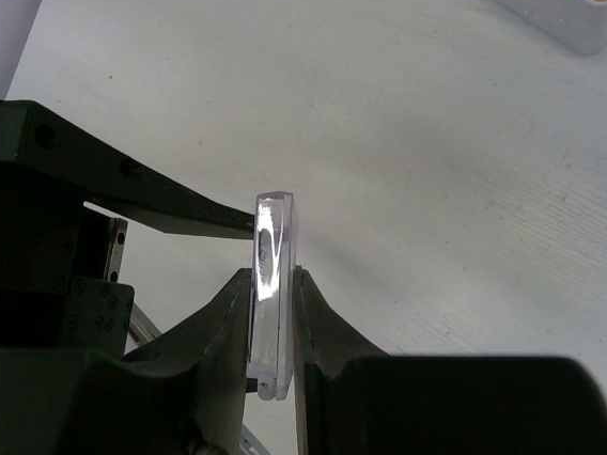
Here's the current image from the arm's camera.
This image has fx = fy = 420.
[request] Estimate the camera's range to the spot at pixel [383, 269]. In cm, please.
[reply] 35 cm.
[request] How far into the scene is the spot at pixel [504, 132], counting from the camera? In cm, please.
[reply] 31 cm.
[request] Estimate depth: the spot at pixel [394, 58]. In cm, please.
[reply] 36 cm.
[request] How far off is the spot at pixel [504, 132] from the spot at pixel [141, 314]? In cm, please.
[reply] 42 cm.
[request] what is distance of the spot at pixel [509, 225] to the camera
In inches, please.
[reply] 12 in.
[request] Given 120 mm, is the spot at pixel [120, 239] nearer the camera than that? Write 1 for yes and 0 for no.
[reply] 0
